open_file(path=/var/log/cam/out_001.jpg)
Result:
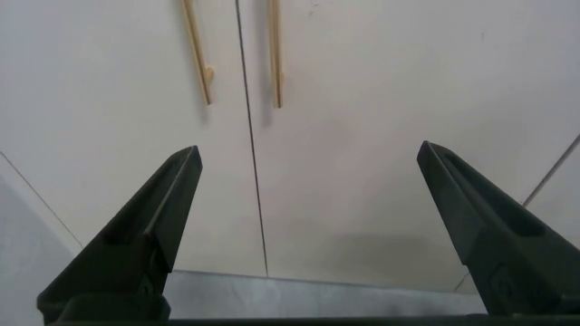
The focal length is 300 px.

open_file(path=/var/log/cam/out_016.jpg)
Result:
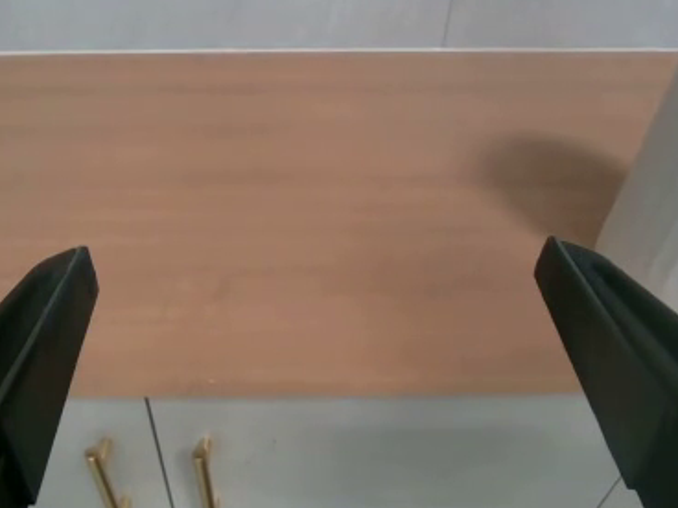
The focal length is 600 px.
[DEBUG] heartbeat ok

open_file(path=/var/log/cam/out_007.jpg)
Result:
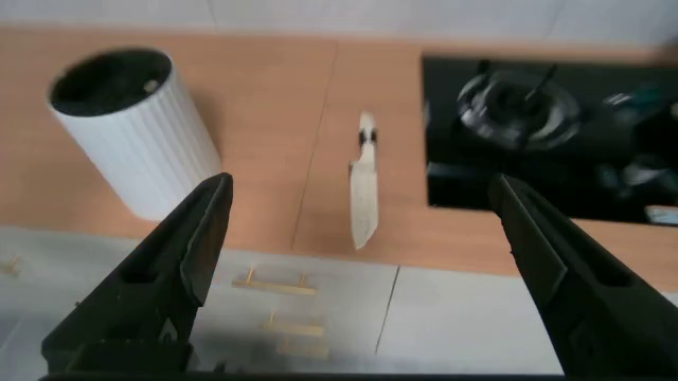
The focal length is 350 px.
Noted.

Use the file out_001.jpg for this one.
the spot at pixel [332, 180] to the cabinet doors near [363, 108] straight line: 4.8 inches.
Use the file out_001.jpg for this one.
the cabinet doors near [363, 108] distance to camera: 12.9 inches.
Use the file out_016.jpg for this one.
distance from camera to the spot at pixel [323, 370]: 15.9 inches.
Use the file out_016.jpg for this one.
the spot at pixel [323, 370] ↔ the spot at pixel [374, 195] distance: 8.7 inches.
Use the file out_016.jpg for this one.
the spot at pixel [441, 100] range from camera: 29.6 inches.
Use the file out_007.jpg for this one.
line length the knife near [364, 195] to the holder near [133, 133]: 12.0 inches.
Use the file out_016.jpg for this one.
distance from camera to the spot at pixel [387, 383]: 15.8 inches.
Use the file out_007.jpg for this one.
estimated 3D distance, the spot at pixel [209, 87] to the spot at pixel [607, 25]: 33.4 inches.
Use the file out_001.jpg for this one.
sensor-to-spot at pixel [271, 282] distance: 29.7 inches.
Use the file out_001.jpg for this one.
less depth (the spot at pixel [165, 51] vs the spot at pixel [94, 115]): The spot at pixel [165, 51].
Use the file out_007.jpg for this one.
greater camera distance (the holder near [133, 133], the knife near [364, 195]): The knife.
